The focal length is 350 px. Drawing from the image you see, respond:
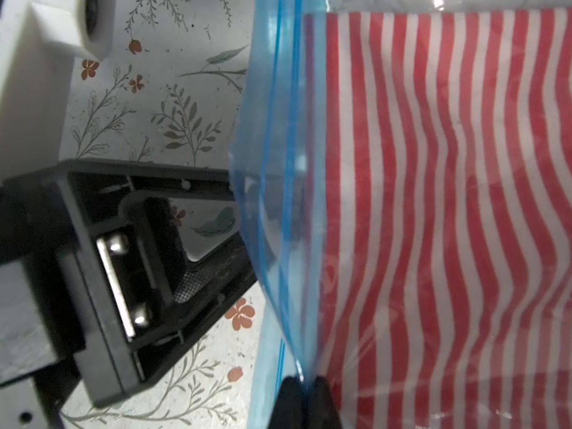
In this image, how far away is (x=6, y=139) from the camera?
11.0 cm

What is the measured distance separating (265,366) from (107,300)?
0.357ft

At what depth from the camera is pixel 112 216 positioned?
0.102m

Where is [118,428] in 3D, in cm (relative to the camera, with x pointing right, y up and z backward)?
(-9.5, -11.4, -21.1)

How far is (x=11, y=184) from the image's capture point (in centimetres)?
10.1

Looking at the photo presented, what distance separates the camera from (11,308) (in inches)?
3.38

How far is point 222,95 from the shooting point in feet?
0.717

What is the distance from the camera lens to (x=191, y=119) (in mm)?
224

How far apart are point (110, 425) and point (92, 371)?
14.6cm

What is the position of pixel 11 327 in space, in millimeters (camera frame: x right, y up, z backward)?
(-63, -24, -86)

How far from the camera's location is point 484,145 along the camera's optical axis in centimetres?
11.9

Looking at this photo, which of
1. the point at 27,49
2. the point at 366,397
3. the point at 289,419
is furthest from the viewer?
the point at 366,397

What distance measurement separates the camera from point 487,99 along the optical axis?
12.1 centimetres

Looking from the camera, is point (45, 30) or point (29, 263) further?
point (45, 30)

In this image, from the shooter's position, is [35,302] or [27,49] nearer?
[35,302]

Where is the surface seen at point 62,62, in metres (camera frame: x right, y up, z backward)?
(-0.077, 0.049, -0.125)

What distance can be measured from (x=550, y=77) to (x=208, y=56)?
18.8 centimetres

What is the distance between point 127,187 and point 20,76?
0.046m

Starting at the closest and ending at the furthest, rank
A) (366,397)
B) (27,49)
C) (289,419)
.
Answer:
1. (289,419)
2. (27,49)
3. (366,397)

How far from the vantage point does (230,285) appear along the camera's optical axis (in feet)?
0.416

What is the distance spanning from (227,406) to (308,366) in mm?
121

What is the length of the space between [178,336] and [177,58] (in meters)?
0.185

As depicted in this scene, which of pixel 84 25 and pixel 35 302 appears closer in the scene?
pixel 35 302
